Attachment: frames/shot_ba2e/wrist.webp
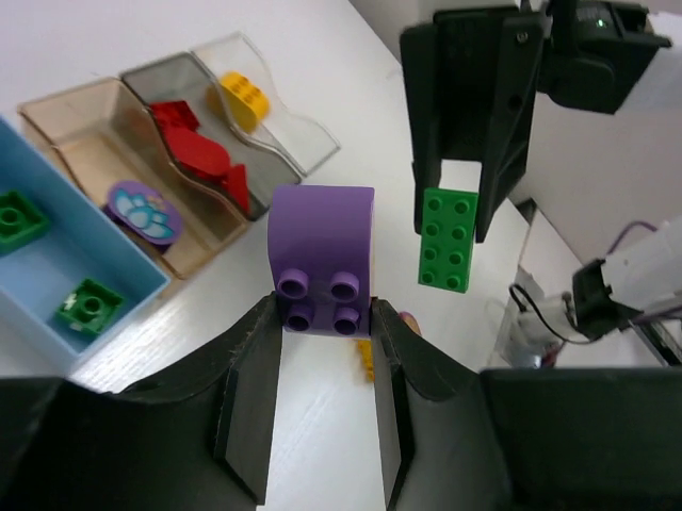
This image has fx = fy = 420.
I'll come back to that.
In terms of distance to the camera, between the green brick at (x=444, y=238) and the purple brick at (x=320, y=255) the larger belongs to the green brick.
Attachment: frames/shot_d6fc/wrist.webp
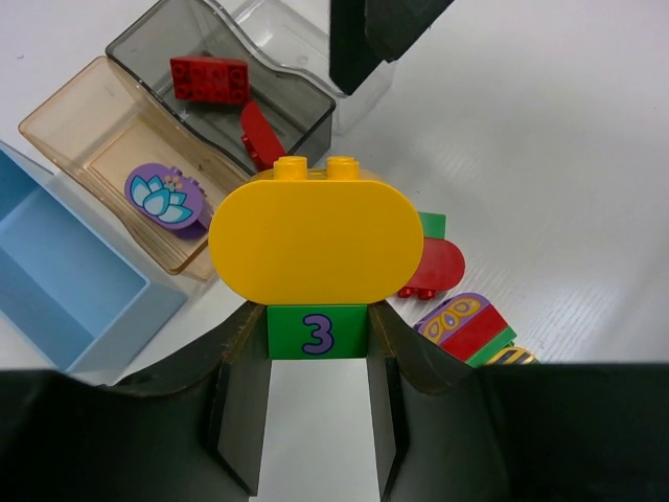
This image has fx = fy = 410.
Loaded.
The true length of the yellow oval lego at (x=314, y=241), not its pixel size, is 6.1 cm.
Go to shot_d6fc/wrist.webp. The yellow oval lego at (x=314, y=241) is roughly 4.0 cm across.
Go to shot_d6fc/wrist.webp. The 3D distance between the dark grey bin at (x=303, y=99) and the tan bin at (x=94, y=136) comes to 17.8 cm.
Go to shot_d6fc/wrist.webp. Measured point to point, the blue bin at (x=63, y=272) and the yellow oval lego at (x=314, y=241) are 29.2 cm apart.
